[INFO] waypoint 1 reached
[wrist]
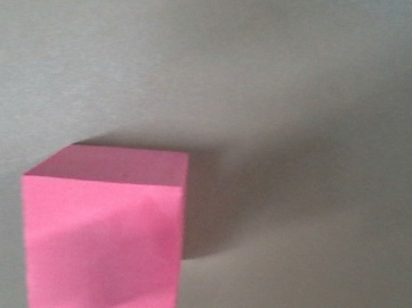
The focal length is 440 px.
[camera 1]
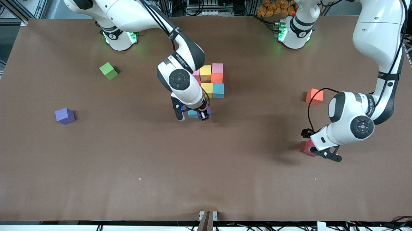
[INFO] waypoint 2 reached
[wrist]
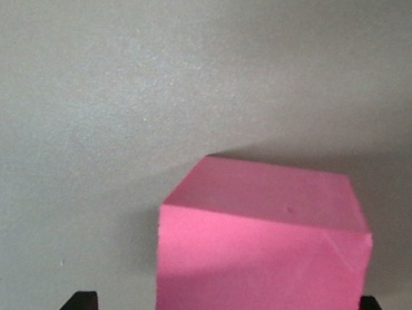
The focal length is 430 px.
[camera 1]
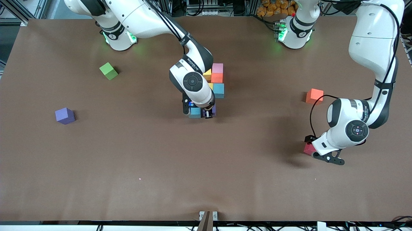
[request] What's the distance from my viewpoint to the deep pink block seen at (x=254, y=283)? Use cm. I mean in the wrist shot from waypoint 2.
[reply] 12.4
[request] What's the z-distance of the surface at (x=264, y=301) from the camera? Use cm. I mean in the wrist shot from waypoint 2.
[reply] 12.4
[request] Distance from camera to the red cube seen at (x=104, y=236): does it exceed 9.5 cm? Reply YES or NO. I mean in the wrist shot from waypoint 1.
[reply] YES.
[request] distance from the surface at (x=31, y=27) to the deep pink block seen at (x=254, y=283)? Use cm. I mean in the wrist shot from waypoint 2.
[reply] 13.6
